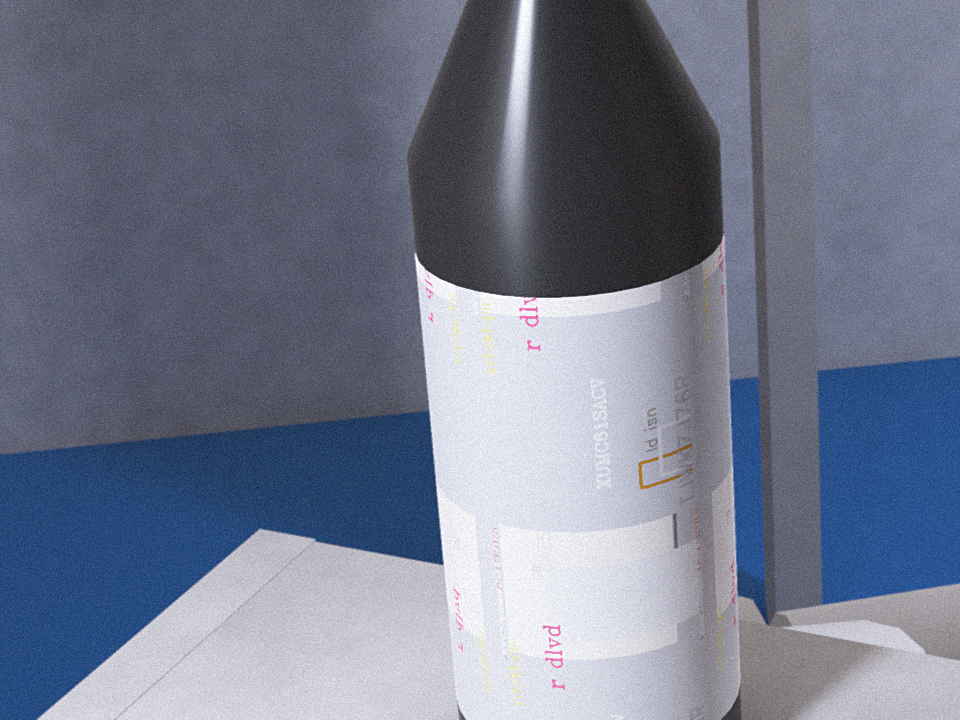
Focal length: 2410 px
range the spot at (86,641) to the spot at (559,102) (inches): 120.9
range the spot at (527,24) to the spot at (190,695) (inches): 8.1
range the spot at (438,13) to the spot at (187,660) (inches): 128.0
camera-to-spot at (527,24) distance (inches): 18.6
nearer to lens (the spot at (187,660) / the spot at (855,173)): spot at (187,660)
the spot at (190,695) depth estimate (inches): 23.3
